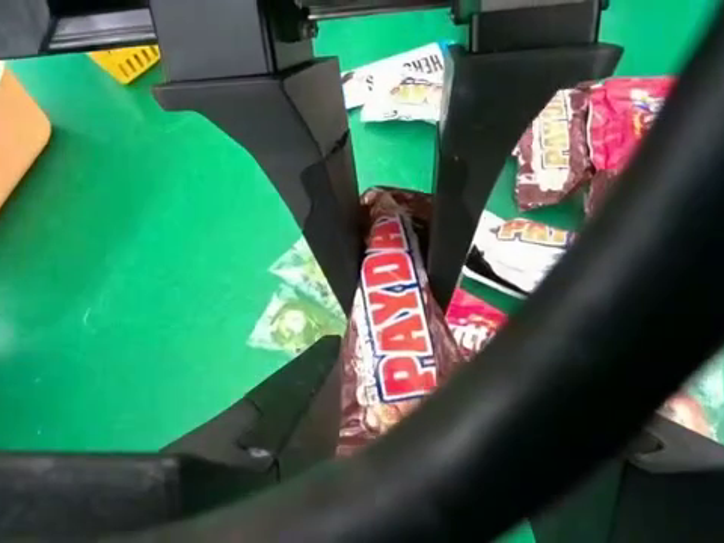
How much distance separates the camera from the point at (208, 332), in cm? 27.3 cm, roughly.
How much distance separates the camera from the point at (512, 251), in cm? 24.1 cm, roughly.
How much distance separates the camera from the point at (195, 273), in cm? 29.2 cm, roughly.
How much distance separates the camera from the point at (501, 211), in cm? 27.1 cm, roughly.
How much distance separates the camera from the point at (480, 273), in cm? 24.9 cm, roughly.
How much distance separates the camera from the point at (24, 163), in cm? 35.1 cm, roughly.
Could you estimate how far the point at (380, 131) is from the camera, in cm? Close to 31.4 cm.
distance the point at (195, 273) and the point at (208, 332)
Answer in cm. Around 4.1 cm, point to point.
